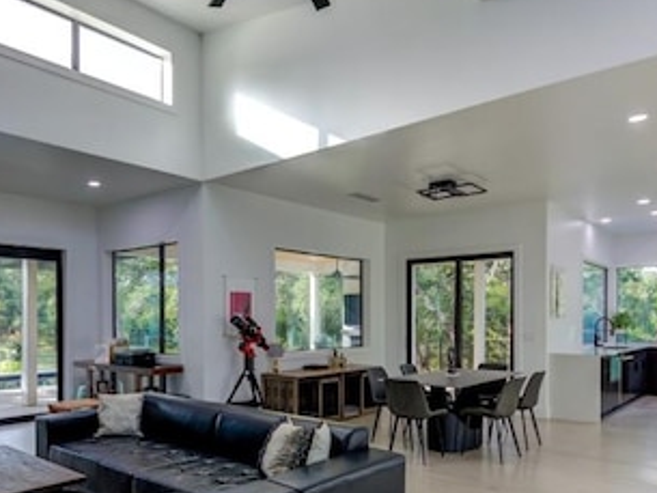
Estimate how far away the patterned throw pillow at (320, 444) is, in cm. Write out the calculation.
Endpoints: (323, 421), (312, 465)
Real span ≈ 26.3 cm
Apparent span = √((323 − 312)² + (465 − 421)²) = 45 px
Focal length ≈ 590 px
Distance from the camera = focal length × real span / apparent span = 590 × 26.3 / 45 = 344.8 cm
